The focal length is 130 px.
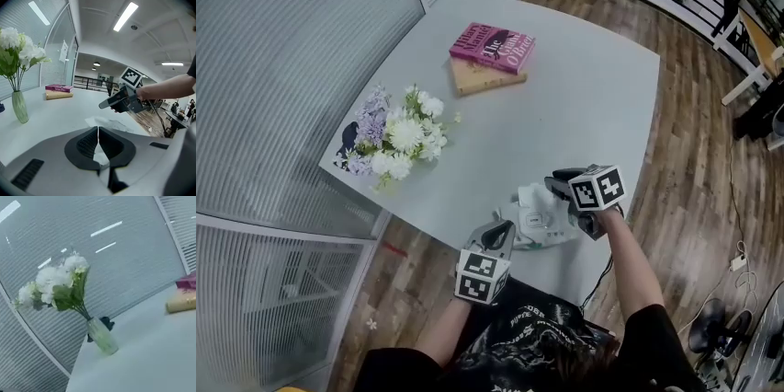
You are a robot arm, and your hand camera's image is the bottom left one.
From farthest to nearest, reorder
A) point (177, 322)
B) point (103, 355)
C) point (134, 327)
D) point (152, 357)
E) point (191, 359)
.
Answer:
point (134, 327)
point (103, 355)
point (177, 322)
point (152, 357)
point (191, 359)

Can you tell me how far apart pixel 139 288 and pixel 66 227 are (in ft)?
1.878

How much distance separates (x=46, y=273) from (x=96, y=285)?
52.2cm

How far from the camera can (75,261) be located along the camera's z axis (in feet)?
1.027

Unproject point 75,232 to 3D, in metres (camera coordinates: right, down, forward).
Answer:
(-0.145, -0.358, 0.831)

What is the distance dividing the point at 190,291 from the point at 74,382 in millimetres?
488

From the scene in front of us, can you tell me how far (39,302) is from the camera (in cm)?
35.3

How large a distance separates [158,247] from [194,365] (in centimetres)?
80.7

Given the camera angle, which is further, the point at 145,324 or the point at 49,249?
the point at 49,249

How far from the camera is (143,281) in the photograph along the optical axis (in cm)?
82.0

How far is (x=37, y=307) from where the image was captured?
39.6 cm

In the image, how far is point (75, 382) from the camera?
1.217 ft

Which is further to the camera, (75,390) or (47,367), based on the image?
(47,367)

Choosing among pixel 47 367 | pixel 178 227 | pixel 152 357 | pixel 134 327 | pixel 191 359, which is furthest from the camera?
pixel 47 367

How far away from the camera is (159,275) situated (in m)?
0.810

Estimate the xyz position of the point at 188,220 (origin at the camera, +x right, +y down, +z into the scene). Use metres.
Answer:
(0.560, -0.570, 0.773)

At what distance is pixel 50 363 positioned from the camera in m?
0.902

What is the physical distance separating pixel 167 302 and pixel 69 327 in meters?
0.647

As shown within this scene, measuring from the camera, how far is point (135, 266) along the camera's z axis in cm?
81.8

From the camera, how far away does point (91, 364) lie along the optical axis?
0.416 metres

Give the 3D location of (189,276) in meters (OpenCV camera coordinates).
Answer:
(0.336, -0.089, 0.433)

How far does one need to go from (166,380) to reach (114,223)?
34.09 inches
